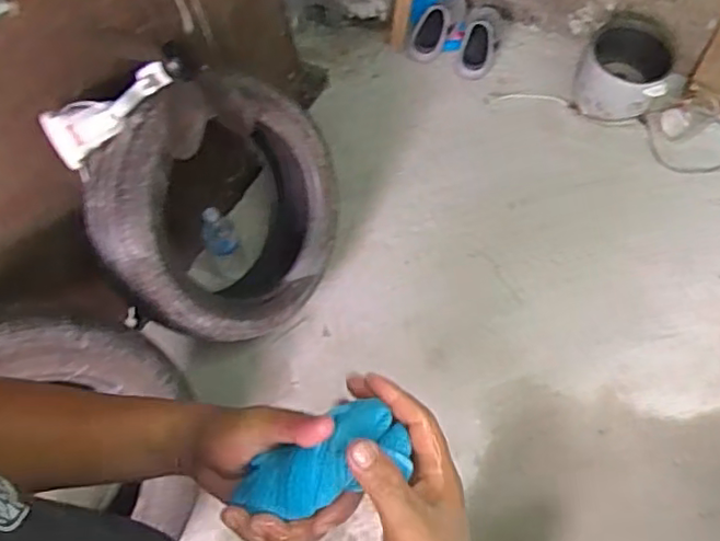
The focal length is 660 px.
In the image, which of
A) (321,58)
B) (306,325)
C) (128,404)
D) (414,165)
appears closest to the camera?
(128,404)

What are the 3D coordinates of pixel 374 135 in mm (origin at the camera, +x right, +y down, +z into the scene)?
(44, -401, 1962)

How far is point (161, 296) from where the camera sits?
1.294 m

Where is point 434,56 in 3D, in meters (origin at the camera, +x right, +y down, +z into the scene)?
(0.240, -0.685, 2.117)

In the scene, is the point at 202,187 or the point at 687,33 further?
the point at 687,33

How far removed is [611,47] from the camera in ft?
6.869

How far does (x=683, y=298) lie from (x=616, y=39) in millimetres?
869

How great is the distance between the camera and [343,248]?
1.790 meters

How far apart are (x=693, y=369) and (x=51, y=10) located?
1.583 meters

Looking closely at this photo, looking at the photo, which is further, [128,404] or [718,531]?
[718,531]

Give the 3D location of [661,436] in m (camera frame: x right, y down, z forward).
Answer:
(0.688, 0.378, 1.509)

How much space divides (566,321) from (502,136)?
2.042ft

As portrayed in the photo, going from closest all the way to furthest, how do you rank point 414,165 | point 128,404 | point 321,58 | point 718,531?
point 128,404
point 718,531
point 414,165
point 321,58

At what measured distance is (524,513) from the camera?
1.442 m

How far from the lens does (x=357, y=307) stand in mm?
1729

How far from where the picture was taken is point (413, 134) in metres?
1.972

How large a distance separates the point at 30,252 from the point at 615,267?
4.661 ft

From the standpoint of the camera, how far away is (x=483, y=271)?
1741 mm

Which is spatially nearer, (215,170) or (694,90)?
(215,170)

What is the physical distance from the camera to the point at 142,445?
1.592ft

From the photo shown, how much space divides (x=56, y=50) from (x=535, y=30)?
1543mm

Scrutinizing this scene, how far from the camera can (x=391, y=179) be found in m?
1.891

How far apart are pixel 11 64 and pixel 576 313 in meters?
1.349
